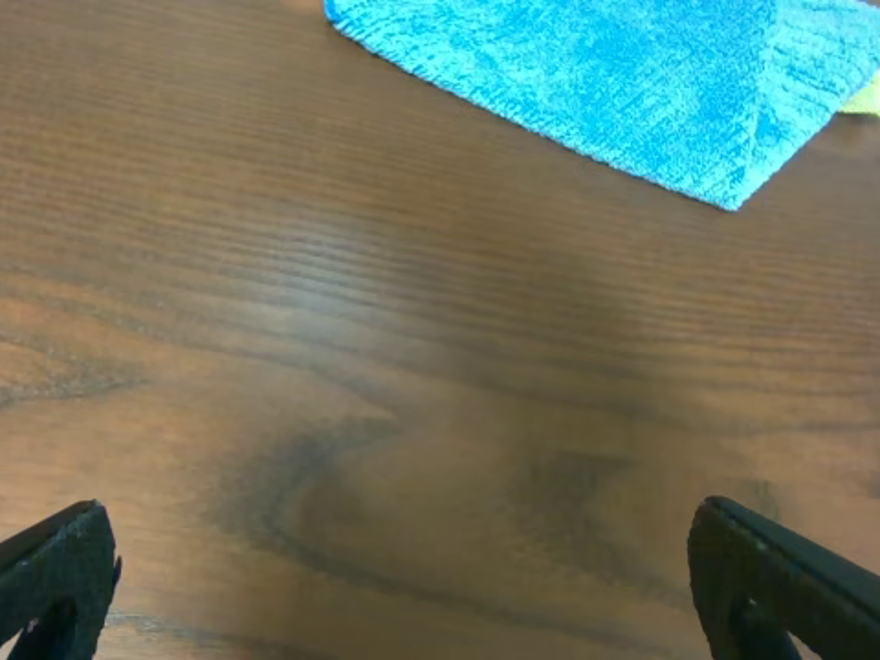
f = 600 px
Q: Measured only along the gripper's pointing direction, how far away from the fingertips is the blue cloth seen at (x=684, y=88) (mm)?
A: 221mm forward.
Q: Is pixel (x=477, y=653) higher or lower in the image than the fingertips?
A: In the image, pixel (x=477, y=653) appears lower than the fingertips.
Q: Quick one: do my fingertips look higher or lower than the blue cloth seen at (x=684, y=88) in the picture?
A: In the picture, the fingertips appear lower than the blue cloth seen at (x=684, y=88).
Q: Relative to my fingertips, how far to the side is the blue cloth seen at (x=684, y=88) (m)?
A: My estimate is 0.13m to the right.
